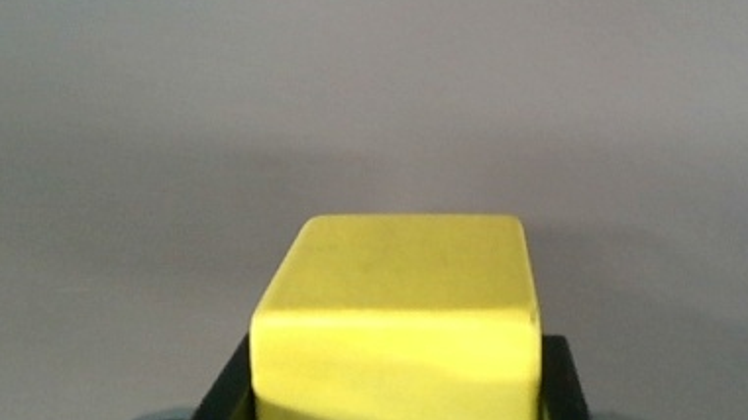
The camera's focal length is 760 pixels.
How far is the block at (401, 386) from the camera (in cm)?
12.7
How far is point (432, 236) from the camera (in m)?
0.163
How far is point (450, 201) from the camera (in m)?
0.256
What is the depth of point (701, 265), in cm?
25.6
